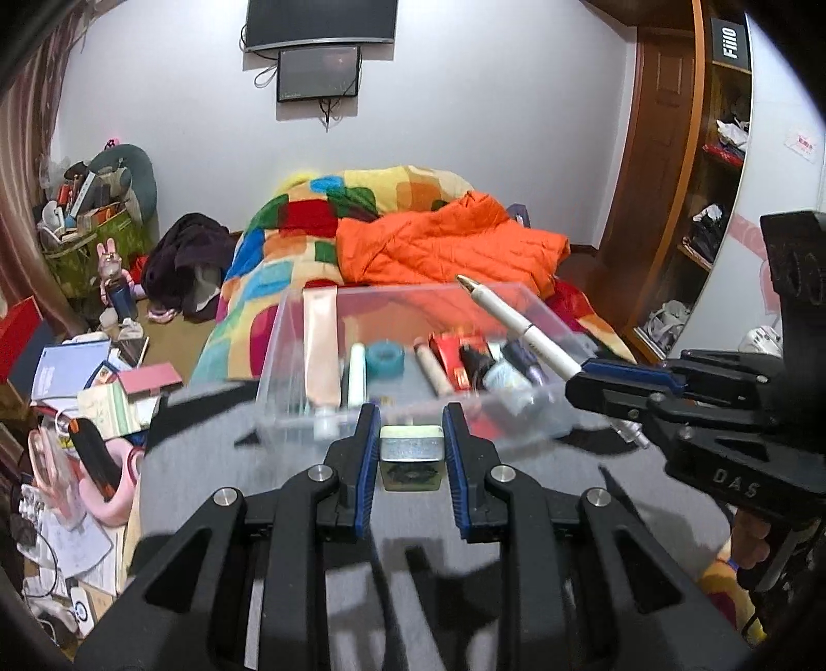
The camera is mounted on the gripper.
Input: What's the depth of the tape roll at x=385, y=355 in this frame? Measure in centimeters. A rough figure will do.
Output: Maybe 31 cm.
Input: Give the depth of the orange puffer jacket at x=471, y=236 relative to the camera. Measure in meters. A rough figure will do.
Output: Looks like 0.67 m.
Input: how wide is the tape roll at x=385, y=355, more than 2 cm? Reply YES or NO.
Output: YES
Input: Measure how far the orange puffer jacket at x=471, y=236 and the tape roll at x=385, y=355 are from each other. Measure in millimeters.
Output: 459 mm or so.
